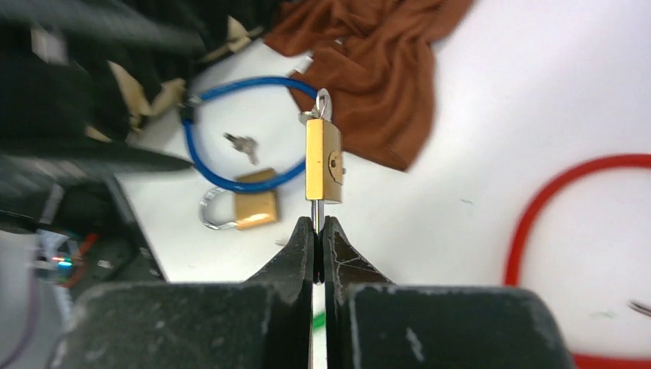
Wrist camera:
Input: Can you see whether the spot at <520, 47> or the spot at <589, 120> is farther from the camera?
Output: the spot at <520, 47>
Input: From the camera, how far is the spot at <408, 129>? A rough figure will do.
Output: 14 inches
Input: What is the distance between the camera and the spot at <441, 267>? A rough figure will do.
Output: 12 inches
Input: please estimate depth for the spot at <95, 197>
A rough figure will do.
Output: 17 inches
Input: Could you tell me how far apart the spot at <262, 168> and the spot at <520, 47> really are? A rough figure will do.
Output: 13 inches
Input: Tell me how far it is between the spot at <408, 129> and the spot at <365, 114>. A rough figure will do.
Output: 2 inches
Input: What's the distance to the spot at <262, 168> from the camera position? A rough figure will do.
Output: 16 inches
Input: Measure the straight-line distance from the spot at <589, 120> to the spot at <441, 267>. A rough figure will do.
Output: 8 inches
